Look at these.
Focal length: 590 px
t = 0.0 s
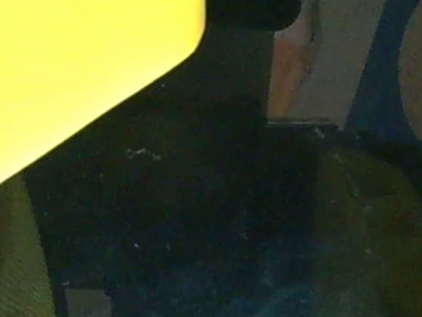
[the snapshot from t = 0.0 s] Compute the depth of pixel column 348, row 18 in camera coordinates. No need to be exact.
Estimated at 3 in.
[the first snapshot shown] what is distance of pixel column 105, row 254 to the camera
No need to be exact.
It's 3 in away.
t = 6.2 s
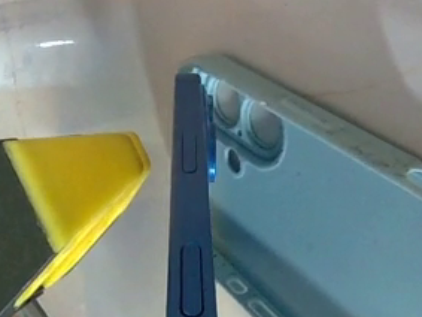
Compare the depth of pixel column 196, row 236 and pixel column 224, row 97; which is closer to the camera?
Pixel column 196, row 236 is nearer.
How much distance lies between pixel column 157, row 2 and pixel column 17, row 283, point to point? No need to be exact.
That's roughly 4 in.
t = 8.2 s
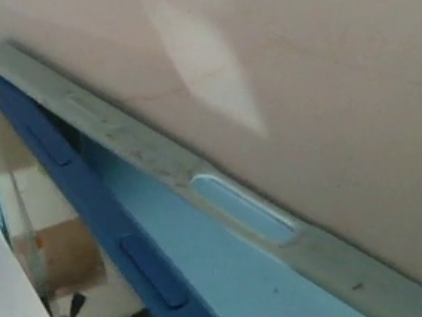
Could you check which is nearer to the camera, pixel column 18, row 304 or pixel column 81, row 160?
Pixel column 81, row 160, by the look of it.
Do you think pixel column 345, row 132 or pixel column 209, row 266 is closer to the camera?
The nearer one is pixel column 345, row 132.
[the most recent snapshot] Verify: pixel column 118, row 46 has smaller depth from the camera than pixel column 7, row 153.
yes
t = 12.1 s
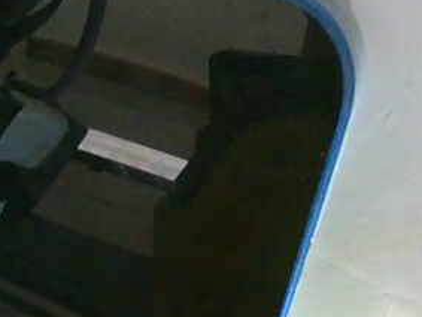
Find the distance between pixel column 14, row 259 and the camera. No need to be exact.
I'd estimate 4 in.
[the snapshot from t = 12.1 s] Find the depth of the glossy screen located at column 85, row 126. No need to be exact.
Depth: 3 in.
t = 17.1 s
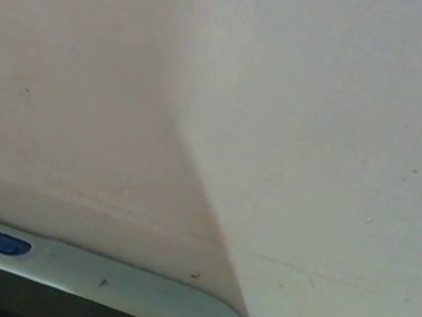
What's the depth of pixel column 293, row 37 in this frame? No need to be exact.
About 3 in from the camera.
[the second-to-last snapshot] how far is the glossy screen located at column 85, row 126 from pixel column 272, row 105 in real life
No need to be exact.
I get 1 in.
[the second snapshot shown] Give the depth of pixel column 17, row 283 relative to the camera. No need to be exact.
I'd estimate 7 in.
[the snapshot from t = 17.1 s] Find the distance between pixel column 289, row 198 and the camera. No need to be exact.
3 in from the camera.
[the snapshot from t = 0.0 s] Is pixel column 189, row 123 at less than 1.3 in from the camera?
no
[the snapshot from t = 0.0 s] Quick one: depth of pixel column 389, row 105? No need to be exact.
It's 3 in away.
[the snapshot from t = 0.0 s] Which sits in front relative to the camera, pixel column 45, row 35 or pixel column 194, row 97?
Pixel column 45, row 35 is closest.
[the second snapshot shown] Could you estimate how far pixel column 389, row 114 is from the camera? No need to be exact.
Around 5 in.
